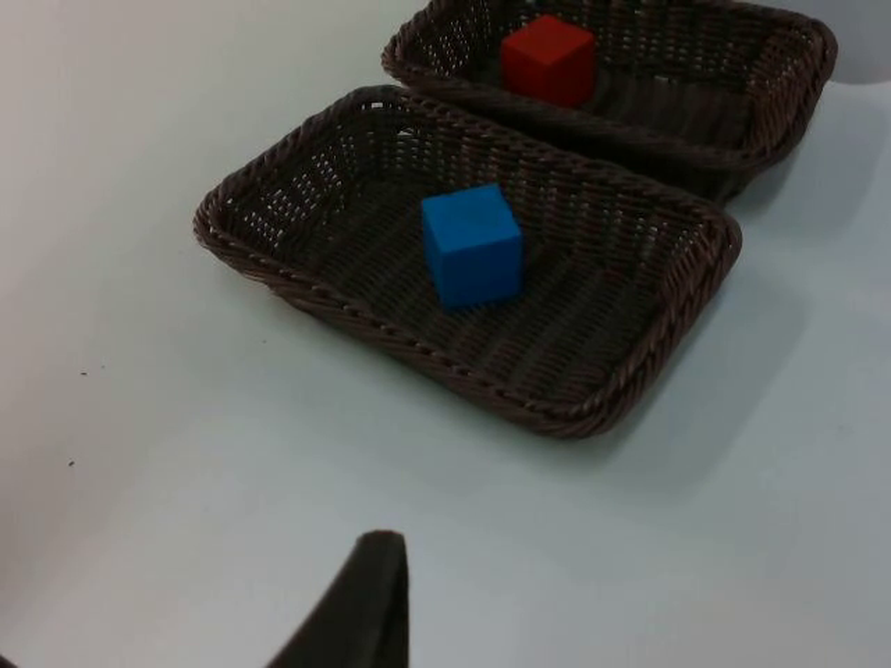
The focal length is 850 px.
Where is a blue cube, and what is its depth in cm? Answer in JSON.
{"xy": [472, 247], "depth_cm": 48.6}
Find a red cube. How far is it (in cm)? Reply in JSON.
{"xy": [550, 59], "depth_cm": 60.1}
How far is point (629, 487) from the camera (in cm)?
44.7
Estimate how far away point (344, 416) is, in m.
0.49
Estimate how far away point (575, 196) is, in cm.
53.6
